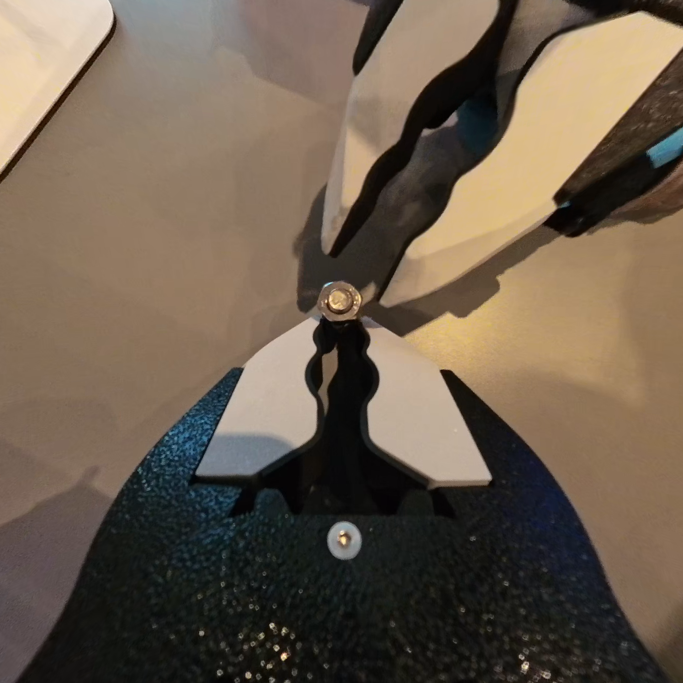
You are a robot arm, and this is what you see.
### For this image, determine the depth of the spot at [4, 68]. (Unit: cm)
17.7

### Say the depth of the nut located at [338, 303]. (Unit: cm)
11.4

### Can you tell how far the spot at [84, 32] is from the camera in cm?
18.3

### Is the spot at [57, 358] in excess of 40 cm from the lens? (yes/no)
No

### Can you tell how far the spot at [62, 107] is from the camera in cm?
17.5

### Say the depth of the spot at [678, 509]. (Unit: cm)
13.0

